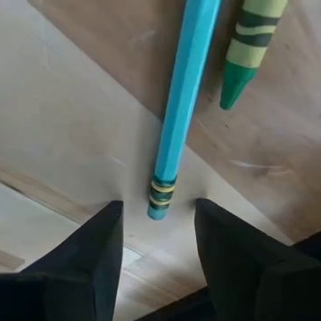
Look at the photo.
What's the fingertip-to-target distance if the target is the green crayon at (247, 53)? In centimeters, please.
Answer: roughly 6.3 cm
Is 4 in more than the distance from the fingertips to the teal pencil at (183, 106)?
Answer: yes
